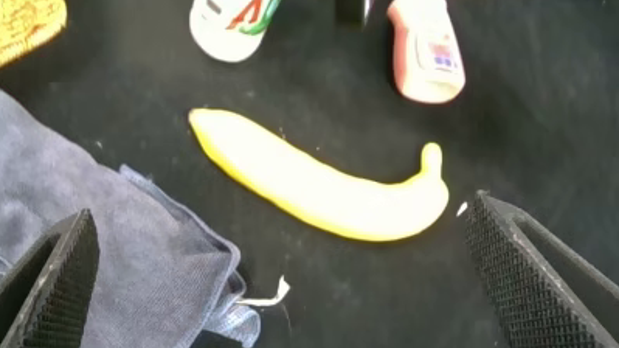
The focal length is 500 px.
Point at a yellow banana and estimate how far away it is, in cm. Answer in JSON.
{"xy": [315, 176], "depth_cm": 30.4}
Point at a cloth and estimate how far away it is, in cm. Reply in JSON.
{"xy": [137, 260], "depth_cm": 23.3}
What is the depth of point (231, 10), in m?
0.304
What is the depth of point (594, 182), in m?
0.429
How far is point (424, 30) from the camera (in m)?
0.388
